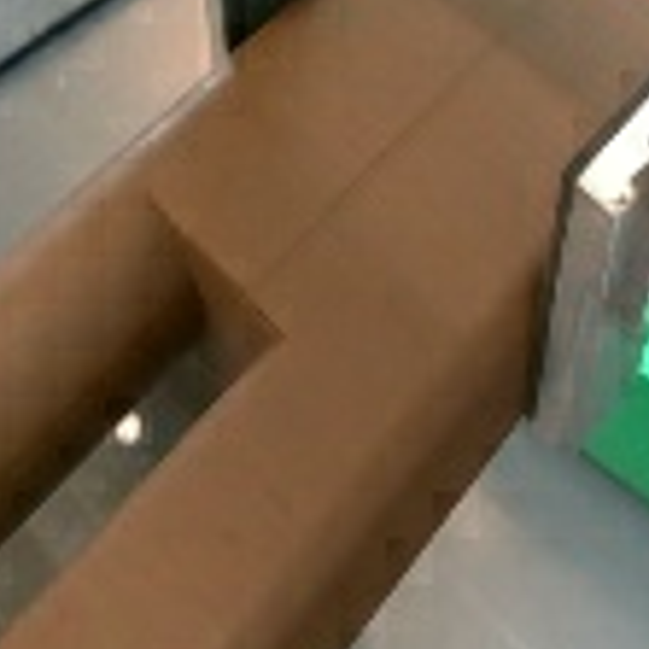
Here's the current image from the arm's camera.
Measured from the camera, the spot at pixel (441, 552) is 0.339 meters away.
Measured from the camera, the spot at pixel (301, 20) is 0.148 meters away.
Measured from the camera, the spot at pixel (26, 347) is 0.123 meters away.
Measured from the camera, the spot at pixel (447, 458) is 0.119 meters away.
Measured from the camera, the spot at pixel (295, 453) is 0.110 meters away.
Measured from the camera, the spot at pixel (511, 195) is 0.128 meters away.
